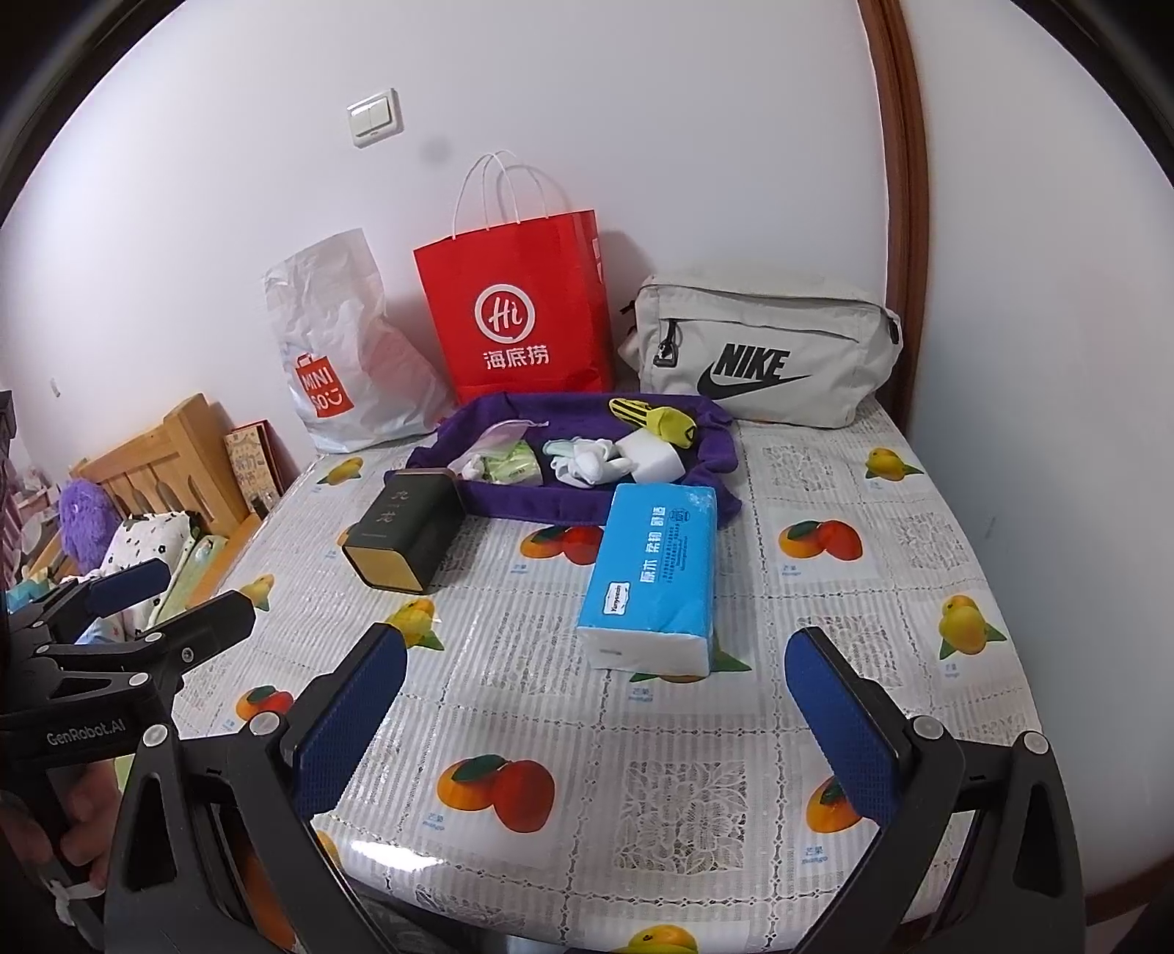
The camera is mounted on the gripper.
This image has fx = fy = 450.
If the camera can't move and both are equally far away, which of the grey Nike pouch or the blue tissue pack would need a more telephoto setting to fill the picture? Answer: the blue tissue pack
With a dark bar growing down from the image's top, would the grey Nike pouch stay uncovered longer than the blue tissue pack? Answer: no
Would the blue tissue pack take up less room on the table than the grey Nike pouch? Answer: yes
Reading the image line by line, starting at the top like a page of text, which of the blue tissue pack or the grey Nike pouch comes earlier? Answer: the grey Nike pouch
